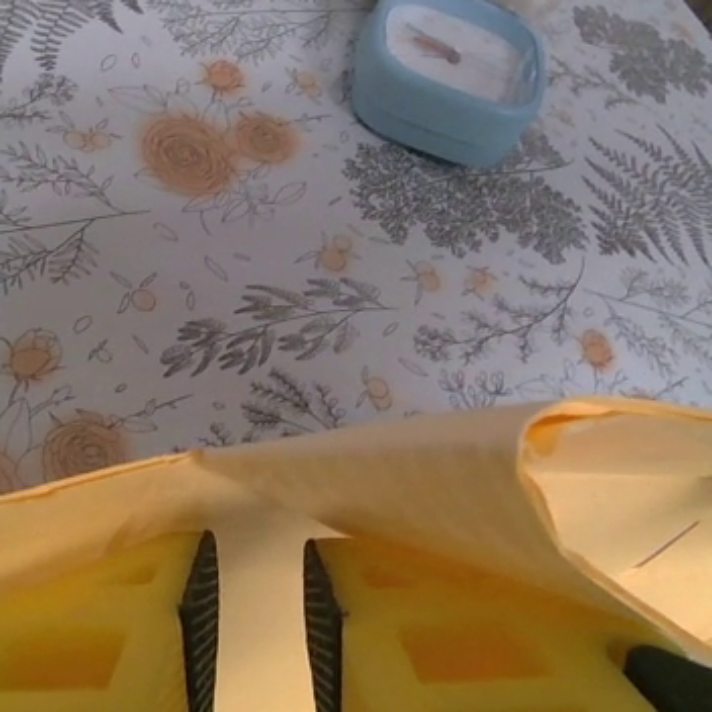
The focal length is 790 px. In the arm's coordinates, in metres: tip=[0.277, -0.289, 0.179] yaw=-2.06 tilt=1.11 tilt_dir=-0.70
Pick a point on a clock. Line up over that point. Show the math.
Clock: pixel (450, 67)
Spot straight below the gripper: (272, 568)
Gap right in the image ≈ 0.150 m
Gap up in the image ≈ 0.286 m
Image right, in the arm's axes = (cos(yaw), sin(yaw)) = (cos(-2.06), sin(-2.06)) = (-0.470, -0.883)
Image up, in the arm's axes = (-sin(yaw), cos(yaw)) = (0.883, -0.470)
Move = gap right * image right + gap up * image up = 0.150 * (-0.470, -0.883) + 0.286 * (0.883, -0.470) = (0.182, -0.267) m
Target = tip + move = (0.277, -0.289) + (0.182, -0.267) = (0.459, -0.556) m
Distance to move = sqrt(0.182^2 + (-0.267)^2) = 0.323 m
Lined up before moving (within 0.02 m)? 0.323 >= 0.02, so no
